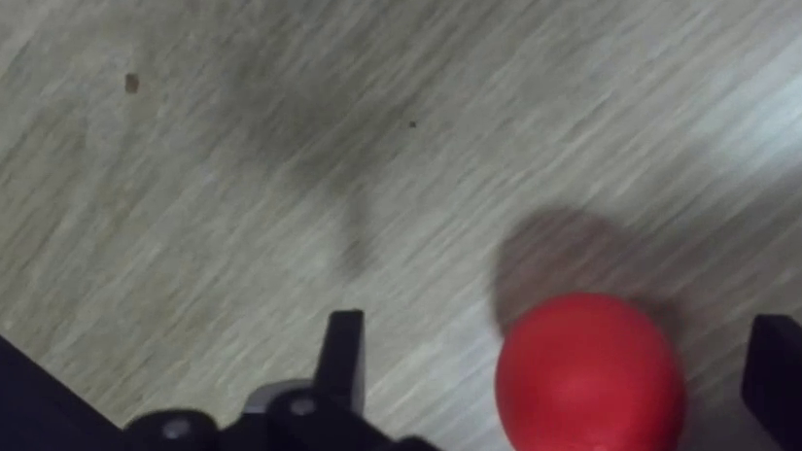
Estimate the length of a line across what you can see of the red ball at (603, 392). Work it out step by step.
True size ≈ 3.8 cm
Edge pixels: (495, 392), (685, 392)
Size in the image = 685 - 495 = 190 px
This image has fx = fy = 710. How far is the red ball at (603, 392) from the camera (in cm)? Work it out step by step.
Depth = focal length × true size / size in the image = 710 × 3.8 / 190 = 14.2 cm
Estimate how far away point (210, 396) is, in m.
0.190
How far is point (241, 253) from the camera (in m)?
0.174
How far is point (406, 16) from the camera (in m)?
0.150
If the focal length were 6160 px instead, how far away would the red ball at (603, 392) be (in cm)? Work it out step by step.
Depth = focal length × true size / size in the image = 6160 × 3.8 / 190 = 123.2 cm
